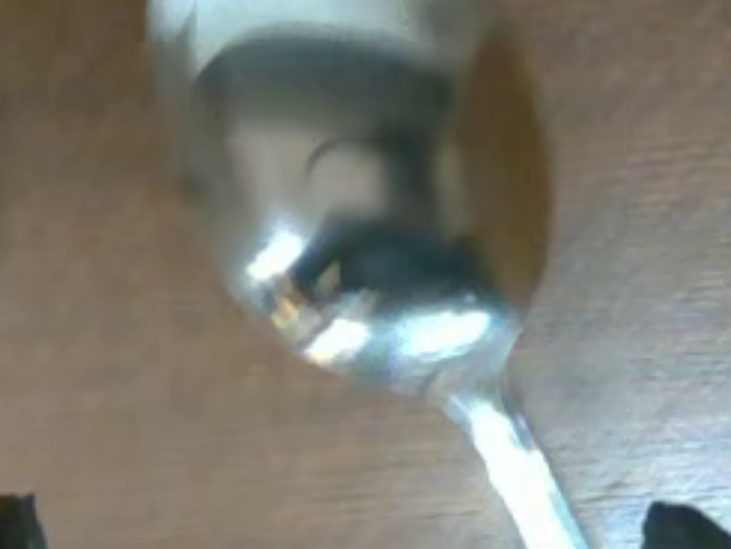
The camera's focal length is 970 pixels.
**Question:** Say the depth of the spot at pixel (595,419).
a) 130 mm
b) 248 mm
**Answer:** a) 130 mm

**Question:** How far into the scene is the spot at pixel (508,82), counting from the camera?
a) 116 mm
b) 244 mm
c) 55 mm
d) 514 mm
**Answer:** a) 116 mm

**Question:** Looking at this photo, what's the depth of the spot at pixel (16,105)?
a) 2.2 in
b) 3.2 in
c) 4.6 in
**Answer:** c) 4.6 in

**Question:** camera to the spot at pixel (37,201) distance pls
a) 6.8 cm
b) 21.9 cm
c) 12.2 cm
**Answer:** c) 12.2 cm

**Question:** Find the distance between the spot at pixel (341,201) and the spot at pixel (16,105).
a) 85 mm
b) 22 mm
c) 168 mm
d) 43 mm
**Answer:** d) 43 mm

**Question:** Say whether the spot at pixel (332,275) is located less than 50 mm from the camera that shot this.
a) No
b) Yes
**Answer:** a) No

